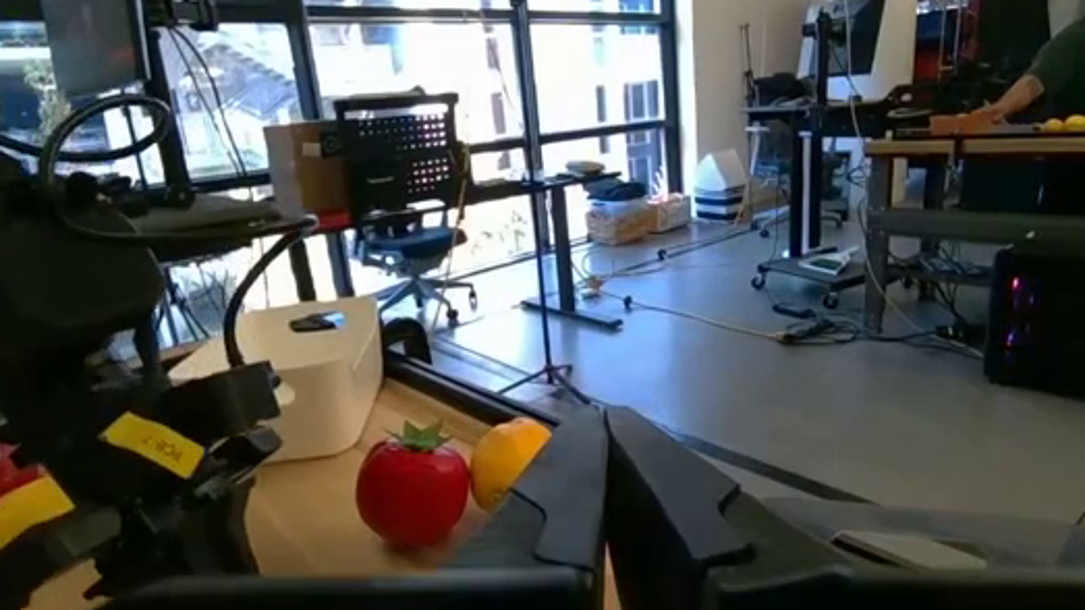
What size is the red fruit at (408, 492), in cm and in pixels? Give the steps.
True size: about 6.6 cm
Edge pixels: (366, 520), (462, 458)
Apparent size = sqrt((462 - 366)^2 + (520 - 458)^2) = 114 px
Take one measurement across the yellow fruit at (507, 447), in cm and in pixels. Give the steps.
True size: about 5.9 cm
Edge pixels: (473, 492), (529, 420)
Apparent size = sqrt((529 - 473)^2 + (492 - 420)^2) = 91 px
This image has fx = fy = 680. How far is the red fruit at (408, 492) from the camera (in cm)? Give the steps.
Depth = focal length * true size / apparent size = 680 * 6.6 / 114 = 39.4 cm
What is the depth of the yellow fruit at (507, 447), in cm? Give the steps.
Depth = focal length * true size / apparent size = 680 * 5.9 / 91 = 44.1 cm
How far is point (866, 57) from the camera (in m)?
3.65
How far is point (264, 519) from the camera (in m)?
0.45
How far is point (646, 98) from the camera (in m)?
5.13
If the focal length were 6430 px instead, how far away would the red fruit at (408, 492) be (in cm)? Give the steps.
Depth = focal length * true size / apparent size = 6430 * 6.6 / 114 = 372.3 cm
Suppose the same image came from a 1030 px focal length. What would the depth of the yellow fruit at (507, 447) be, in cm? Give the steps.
Depth = focal length * true size / apparent size = 1030 * 5.9 / 91 = 66.8 cm
